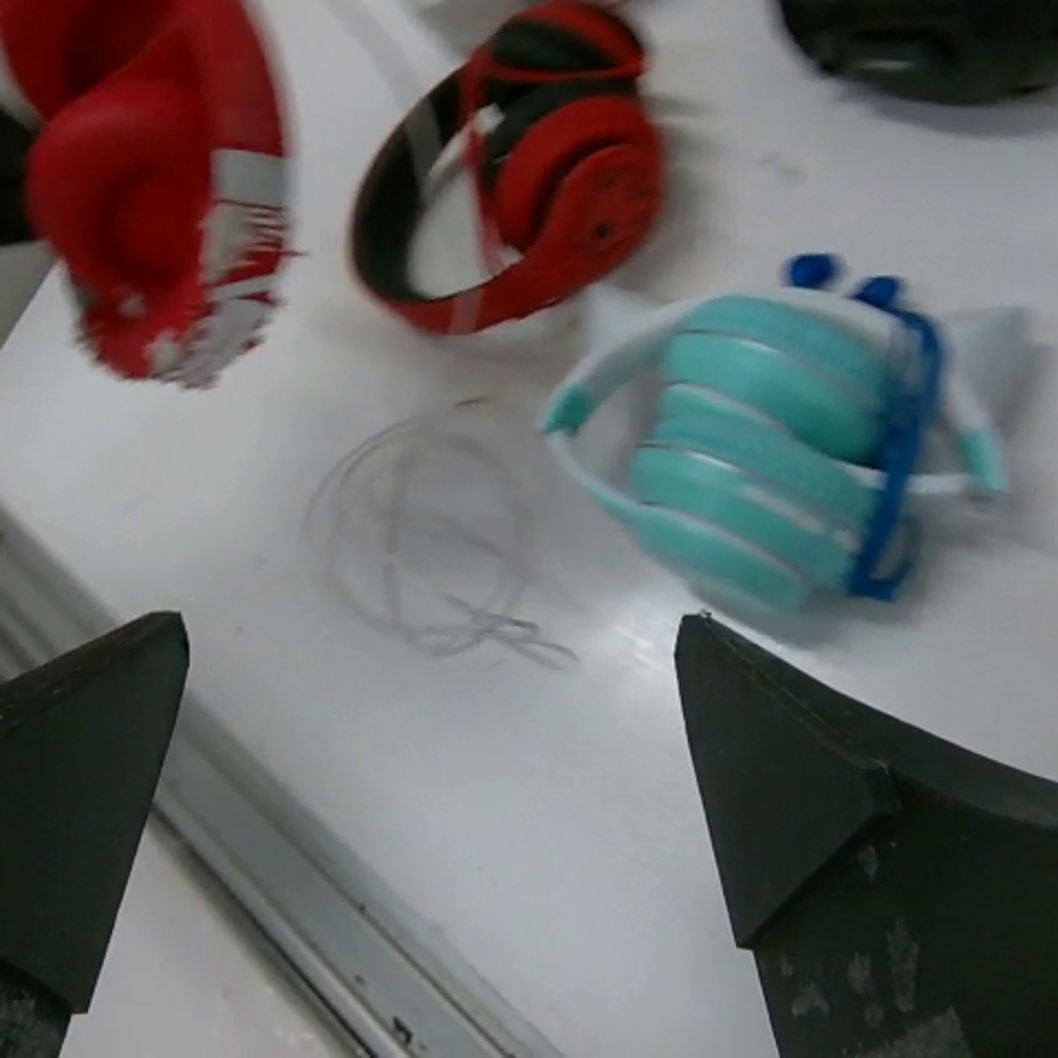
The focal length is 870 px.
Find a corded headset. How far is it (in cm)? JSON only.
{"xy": [776, 474], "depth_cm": 28.9}
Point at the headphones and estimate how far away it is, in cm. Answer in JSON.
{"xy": [569, 175], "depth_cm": 37.6}
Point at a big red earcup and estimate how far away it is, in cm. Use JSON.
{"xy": [120, 166], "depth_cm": 27.4}
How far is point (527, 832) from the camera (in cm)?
36.4
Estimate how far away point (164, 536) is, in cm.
53.9
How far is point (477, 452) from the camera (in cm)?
44.3
